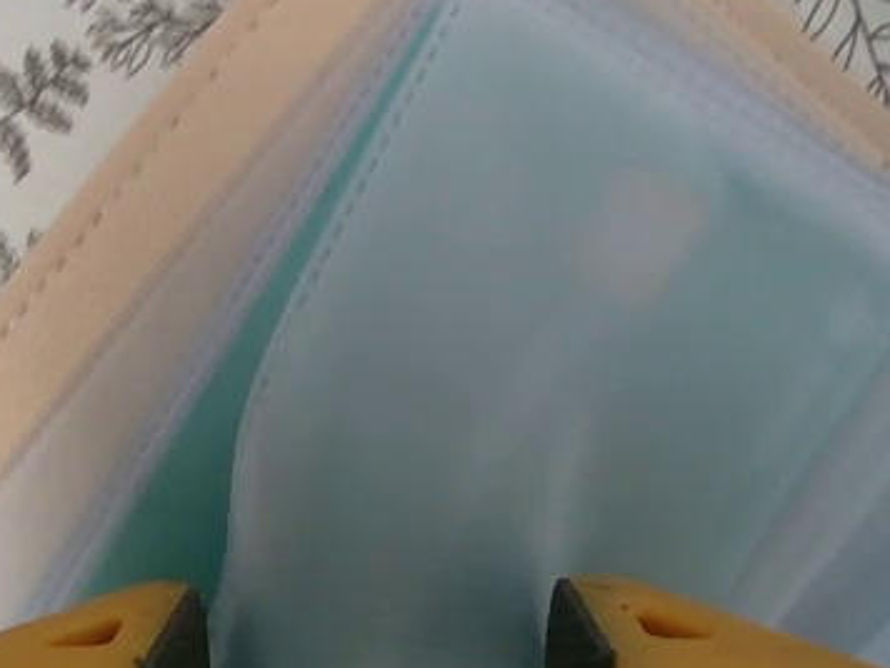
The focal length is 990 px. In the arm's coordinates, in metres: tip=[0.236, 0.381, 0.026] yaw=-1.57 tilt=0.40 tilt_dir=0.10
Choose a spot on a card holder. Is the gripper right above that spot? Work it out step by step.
Card holder: at (146, 151)
Going straight down, the gripper lands at: (381, 600)
Offset right in the image ≈ -0.024 m
Offset up in the image ≈ 0.046 m
Image right, in the arm's axes = (cos(yaw), sin(yaw)) = (cos(-1.57), sin(-1.57)) = (0.001, -1.000)
Image up, in the arm's axes = (-sin(yaw), cos(yaw)) = (1.000, 0.001)
Move = offset right × image right + offset up × image up = -0.024 × (0.001, -1.000) + 0.046 × (1.000, 0.001) = (0.046, 0.024) m
New position = tip + move = (0.236, 0.381) + (0.046, 0.024) = (0.282, 0.405) m
Length of the move = √(0.046² + 0.024²) = 0.052 m
Lined up (within 0.02 m)? 0.052 ≥ 0.02, so no
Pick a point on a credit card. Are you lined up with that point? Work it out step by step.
Credit card: at (153, 511)
Going straight down, the gripper lands at: (381, 600)
Offset right in the image ≈ -0.024 m
Offset up in the image ≈ 0.008 m
Image right, in the arm's axes = (cos(yaw), sin(yaw)) = (cos(-1.57), sin(-1.57)) = (0.001, -1.000)
Image up, in the arm's axes = (-sin(yaw), cos(yaw)) = (1.000, 0.001)
Move = offset right × image right + offset up × image up = -0.024 × (0.001, -1.000) + 0.008 × (1.000, 0.001) = (0.008, 0.024) m
New position = tip + move = (0.236, 0.381) + (0.008, 0.024) = (0.244, 0.405) m
Length of the move = √(0.008² + 0.024²) = 0.025 m
Lined up (within 0.02 m)? 0.025 ≥ 0.02, so no
